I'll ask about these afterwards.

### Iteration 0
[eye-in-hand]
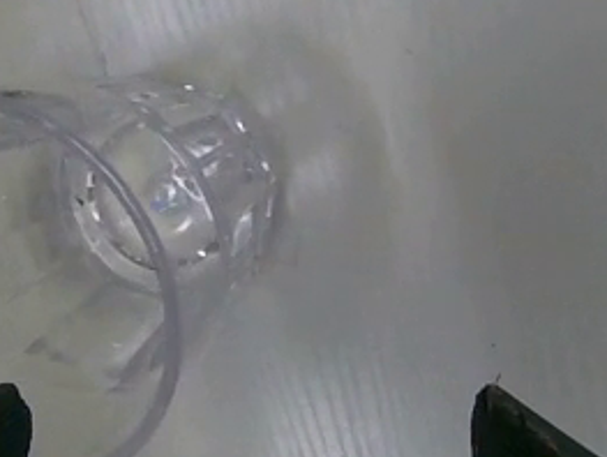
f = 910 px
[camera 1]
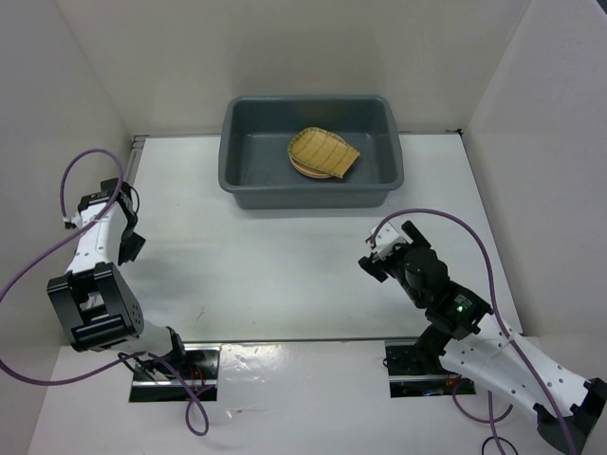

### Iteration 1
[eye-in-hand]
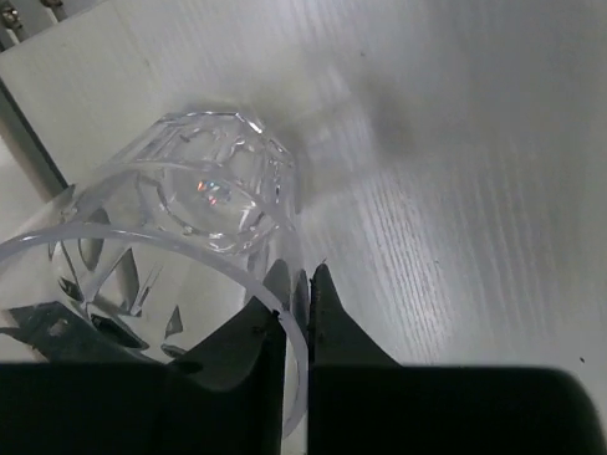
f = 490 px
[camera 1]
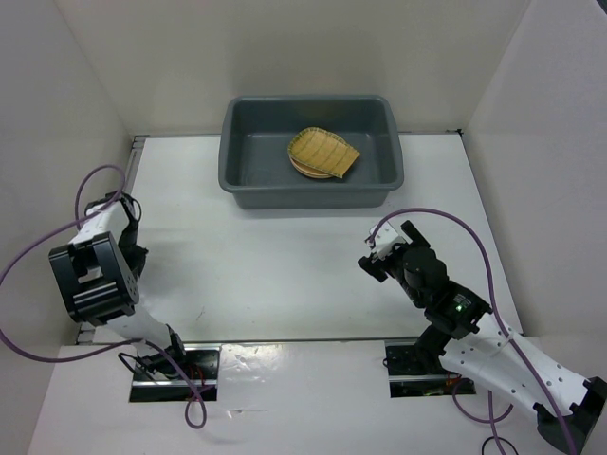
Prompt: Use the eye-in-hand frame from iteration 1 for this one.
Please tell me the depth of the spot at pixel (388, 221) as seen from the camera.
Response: about 178 mm

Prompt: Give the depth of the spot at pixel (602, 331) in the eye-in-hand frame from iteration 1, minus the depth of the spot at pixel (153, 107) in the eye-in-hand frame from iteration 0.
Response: -77 mm

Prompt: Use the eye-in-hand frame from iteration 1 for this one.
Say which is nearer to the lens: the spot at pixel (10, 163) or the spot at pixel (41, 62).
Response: the spot at pixel (41, 62)

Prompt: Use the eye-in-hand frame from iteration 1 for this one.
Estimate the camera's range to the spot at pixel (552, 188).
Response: about 147 mm

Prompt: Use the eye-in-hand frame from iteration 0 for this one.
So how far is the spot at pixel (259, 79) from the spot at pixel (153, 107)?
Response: about 30 mm

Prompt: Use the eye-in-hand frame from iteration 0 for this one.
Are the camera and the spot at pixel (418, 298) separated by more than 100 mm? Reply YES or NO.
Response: YES

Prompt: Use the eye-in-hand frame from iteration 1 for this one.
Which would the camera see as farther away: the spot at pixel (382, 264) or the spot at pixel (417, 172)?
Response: the spot at pixel (382, 264)

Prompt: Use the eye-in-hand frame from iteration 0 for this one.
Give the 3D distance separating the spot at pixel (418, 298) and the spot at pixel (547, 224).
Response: about 39 mm

